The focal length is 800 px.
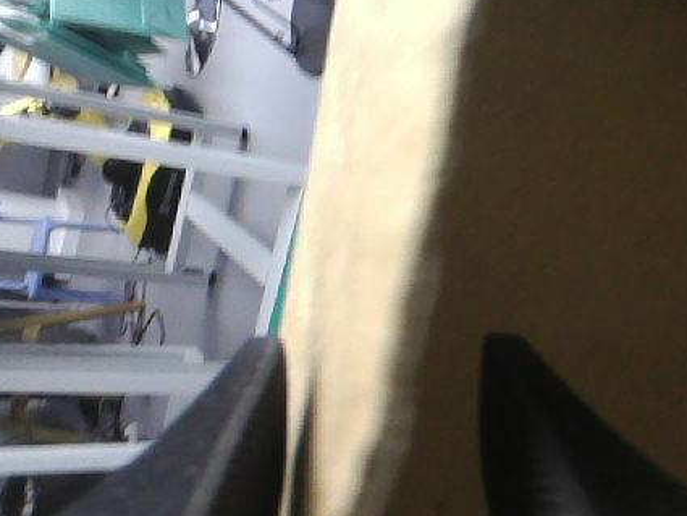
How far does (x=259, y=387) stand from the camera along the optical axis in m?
0.100

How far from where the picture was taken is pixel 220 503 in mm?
80

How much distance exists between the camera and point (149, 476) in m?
0.083

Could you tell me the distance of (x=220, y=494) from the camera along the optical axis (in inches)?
3.16

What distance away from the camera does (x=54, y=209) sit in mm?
6209

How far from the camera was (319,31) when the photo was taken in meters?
2.838

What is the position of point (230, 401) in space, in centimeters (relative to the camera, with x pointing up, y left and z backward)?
(-1.7, 1.3, -9.7)

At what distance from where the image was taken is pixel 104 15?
2.144 m

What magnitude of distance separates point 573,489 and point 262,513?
4.1 cm

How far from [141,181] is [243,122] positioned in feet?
4.208

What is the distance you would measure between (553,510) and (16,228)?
648.2 centimetres

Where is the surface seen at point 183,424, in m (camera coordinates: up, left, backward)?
(-0.018, 0.018, -0.092)

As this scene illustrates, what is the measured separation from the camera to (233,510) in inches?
3.37

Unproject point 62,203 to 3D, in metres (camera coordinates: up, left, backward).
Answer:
(0.431, 2.149, -6.252)

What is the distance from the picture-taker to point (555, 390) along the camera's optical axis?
9.8cm
